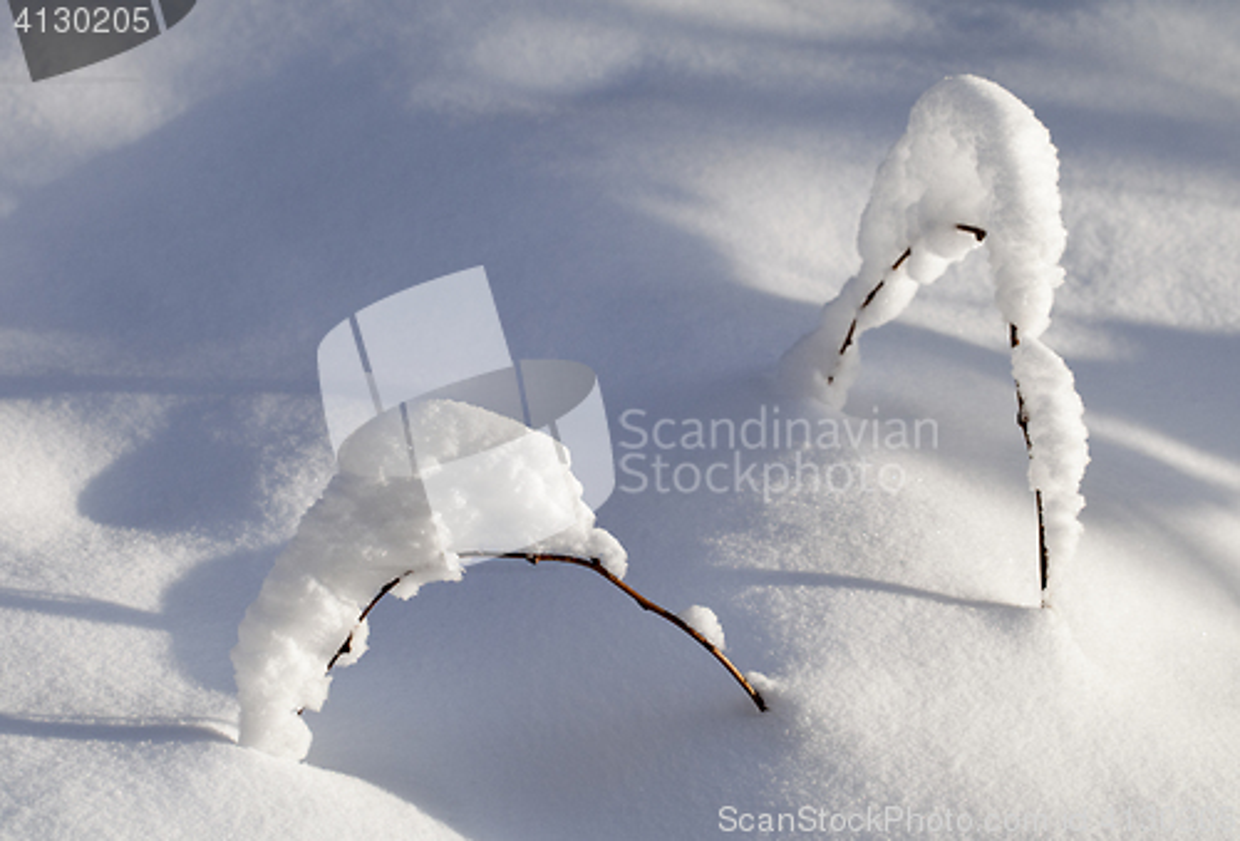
Distance from the clump of snow at (938,226) to the snow cap on branch at (393,547)?
33.9 centimeters

What's the depth of the snow cap on branch at (393,547) in this frame?
50.6 centimeters

Checking: how far is the clump of snow at (938,226) from my camera right now?
64.1 centimeters

which is nearer, the surface at (574,537) or the surface at (58,502)
the surface at (574,537)

Based on this photo, what's the distance between the surface at (301,338) and the surface at (574,537)?
46.9 centimeters

What distance is the surface at (422,375) from the camera at?
85.6 centimeters

Tell me the distance between the camera and the surface at (301,338).
91.6 centimeters

